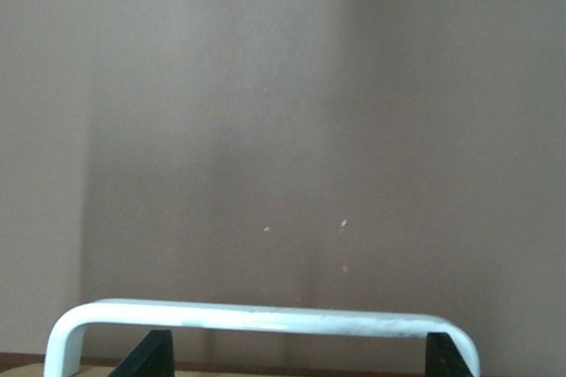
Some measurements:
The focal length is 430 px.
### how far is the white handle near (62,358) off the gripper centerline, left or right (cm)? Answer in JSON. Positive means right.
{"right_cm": -9.5}

